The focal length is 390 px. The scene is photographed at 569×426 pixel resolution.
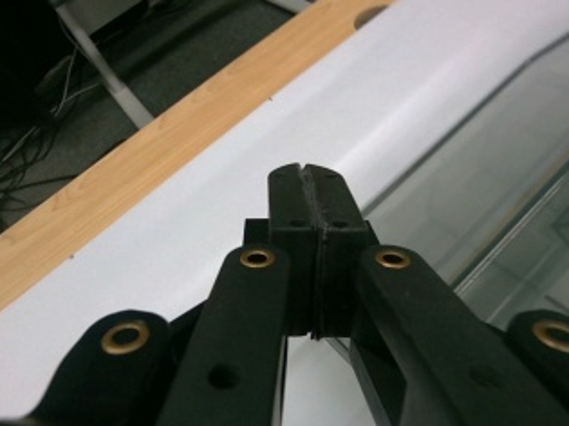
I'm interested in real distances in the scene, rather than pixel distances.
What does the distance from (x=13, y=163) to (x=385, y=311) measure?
174.8 centimetres

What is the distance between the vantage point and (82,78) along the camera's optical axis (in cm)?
163.4

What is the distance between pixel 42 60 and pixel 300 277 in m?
1.925

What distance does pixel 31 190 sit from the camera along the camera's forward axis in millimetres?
1354

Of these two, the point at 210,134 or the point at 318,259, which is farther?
the point at 210,134

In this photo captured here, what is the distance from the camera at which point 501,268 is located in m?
0.214

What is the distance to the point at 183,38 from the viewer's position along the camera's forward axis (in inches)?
65.35

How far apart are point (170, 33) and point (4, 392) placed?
1756 millimetres

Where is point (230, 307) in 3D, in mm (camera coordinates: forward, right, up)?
(64, -9, -16)

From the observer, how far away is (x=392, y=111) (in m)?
0.295

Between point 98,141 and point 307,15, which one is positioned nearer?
point 307,15

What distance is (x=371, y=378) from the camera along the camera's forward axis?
2.99 inches

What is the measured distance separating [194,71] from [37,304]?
1393 millimetres

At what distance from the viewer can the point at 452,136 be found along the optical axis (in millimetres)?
271

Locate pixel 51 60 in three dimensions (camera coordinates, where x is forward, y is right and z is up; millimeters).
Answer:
(1623, -988, 648)

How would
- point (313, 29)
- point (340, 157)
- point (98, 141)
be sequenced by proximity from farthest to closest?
1. point (98, 141)
2. point (313, 29)
3. point (340, 157)

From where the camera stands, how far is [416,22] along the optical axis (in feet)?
1.125
